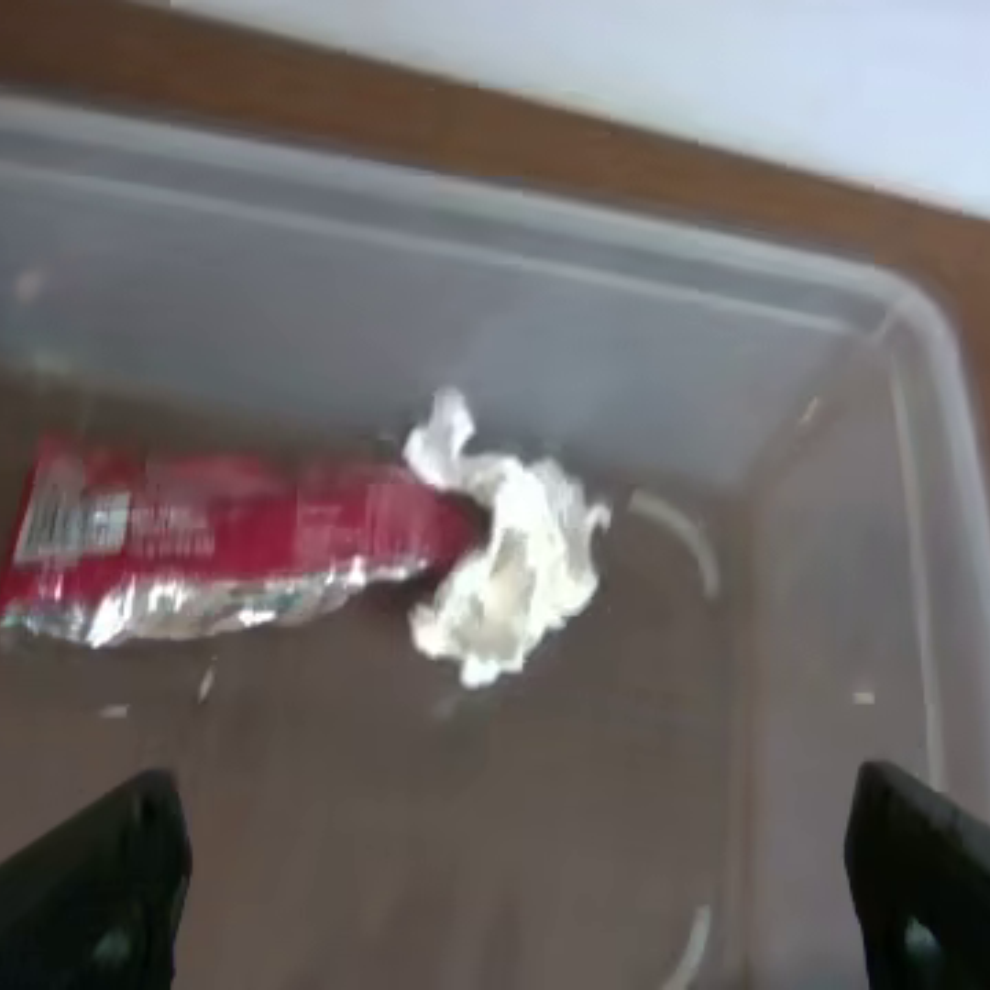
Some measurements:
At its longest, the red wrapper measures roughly 108 mm.
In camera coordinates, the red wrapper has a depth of 239 mm.
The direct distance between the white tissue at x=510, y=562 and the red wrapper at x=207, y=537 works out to 82 mm.
